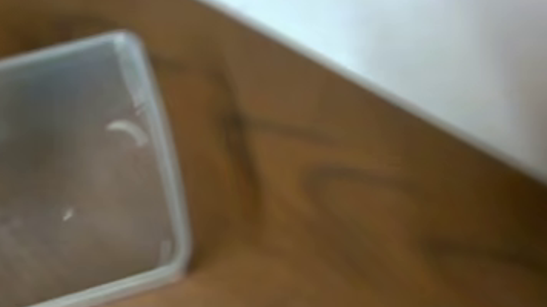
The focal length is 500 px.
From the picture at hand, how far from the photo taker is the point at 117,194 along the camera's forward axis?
1.368 feet

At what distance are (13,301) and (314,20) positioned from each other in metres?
0.342

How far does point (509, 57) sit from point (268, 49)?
208 mm

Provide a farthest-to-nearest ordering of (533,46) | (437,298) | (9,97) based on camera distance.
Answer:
1. (437,298)
2. (9,97)
3. (533,46)

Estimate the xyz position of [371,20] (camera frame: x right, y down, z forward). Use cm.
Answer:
(7.4, -10.2, 39.8)

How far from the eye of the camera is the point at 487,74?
0.380 m

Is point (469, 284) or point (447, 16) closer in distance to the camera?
point (447, 16)

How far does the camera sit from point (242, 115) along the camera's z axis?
1.481 feet

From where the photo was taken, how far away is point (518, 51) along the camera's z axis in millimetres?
349

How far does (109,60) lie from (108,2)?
0.526 ft

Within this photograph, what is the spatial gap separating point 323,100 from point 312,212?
0.349 ft

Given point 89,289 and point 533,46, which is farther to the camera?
point 89,289

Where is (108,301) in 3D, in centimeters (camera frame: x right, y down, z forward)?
(-13.1, 11.8, 38.0)

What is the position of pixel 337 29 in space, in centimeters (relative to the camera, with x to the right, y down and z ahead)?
(5.2, -10.3, 42.9)

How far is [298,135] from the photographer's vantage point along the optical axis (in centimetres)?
44.5

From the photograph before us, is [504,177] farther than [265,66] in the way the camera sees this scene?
No

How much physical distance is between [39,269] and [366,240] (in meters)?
0.269

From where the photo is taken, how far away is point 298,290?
39.3cm

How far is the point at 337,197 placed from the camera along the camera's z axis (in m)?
0.425

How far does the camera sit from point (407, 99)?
1.491 ft

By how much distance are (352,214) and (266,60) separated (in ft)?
0.541

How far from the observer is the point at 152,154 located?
43.3 centimetres

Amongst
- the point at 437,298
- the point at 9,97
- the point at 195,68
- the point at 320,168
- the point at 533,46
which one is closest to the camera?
the point at 533,46
